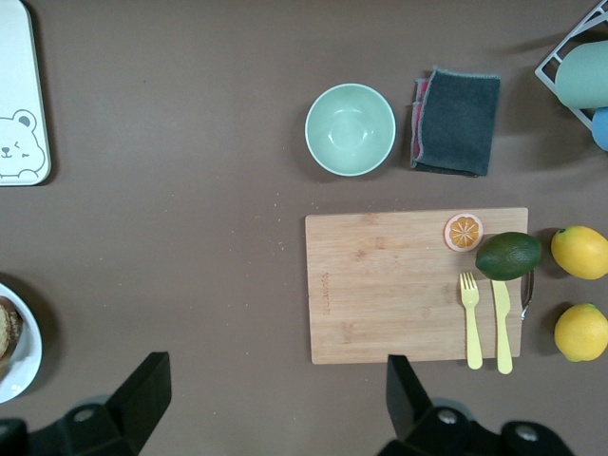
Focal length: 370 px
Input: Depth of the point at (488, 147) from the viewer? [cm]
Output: The camera is 52.4 cm from the point at (488, 147).
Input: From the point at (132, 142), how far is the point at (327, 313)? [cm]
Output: Roughly 39.4 cm.
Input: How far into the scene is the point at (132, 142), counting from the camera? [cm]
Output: Approximately 55.2 cm.
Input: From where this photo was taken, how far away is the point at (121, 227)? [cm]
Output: I'd say 57.4 cm.
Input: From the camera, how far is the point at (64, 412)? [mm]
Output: Estimated at 630 mm.
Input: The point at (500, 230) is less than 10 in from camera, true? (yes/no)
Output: no
